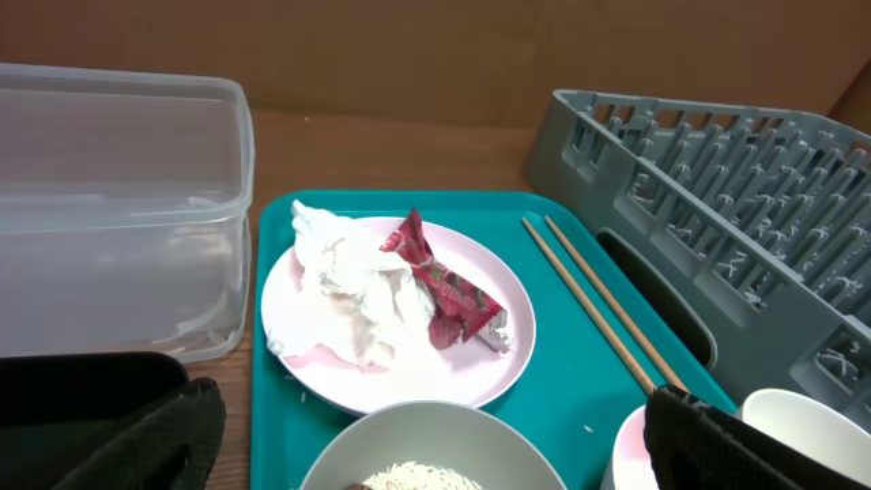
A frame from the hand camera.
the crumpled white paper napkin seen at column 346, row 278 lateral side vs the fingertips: Left
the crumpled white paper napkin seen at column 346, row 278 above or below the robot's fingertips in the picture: Above
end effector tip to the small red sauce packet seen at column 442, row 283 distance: 7.9 in
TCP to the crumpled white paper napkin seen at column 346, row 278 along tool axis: 7.3 in
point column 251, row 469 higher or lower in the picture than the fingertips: Lower
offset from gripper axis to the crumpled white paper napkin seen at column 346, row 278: 2.4 in left, 3.0 in down
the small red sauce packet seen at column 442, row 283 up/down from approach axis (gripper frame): 3.2 in down
